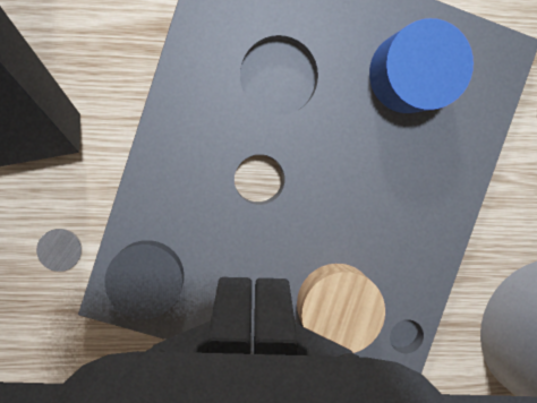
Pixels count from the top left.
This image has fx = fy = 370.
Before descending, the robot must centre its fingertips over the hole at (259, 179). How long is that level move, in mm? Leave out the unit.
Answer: 33
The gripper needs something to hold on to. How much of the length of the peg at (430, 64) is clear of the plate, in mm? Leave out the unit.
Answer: 22
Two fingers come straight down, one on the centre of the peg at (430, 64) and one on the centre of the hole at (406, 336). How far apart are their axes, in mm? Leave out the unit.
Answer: 143
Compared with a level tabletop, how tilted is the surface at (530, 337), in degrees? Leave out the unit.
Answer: 90
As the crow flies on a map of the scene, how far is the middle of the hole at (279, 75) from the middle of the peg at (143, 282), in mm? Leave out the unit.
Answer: 124
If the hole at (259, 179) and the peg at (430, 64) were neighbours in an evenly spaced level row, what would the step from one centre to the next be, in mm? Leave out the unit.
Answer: 96
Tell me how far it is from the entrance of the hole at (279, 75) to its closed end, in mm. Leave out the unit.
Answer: 7
